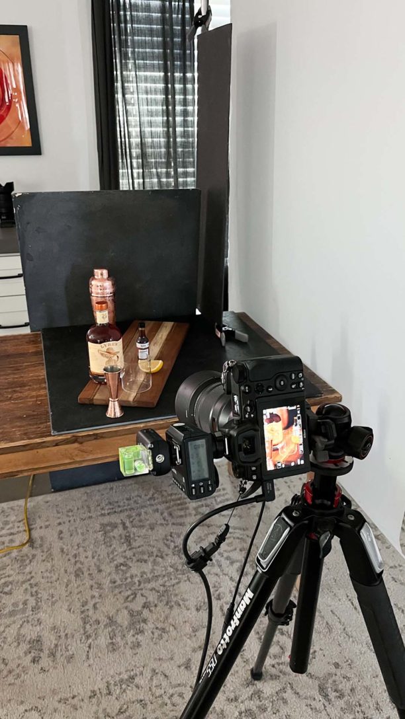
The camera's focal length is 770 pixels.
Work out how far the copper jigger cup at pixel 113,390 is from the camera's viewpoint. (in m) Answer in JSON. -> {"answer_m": 1.860}
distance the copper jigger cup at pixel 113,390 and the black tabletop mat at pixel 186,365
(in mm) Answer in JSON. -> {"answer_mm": 357}
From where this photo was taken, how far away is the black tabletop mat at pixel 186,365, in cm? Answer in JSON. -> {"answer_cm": 216.7}
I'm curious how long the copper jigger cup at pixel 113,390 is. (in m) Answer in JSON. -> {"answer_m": 0.129}
